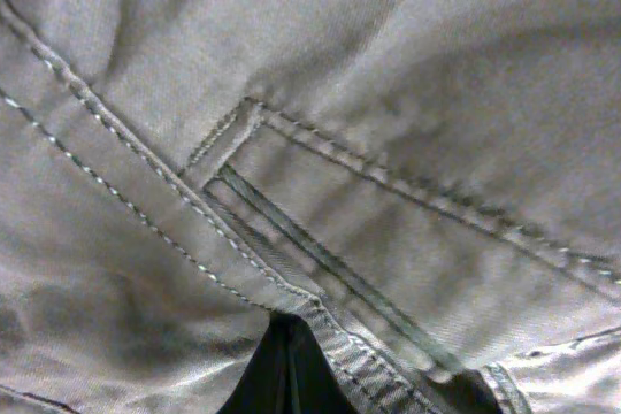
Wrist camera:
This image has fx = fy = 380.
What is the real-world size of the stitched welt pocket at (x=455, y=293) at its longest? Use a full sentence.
Tip to tip, the stitched welt pocket at (x=455, y=293) measures about 8.7 cm.

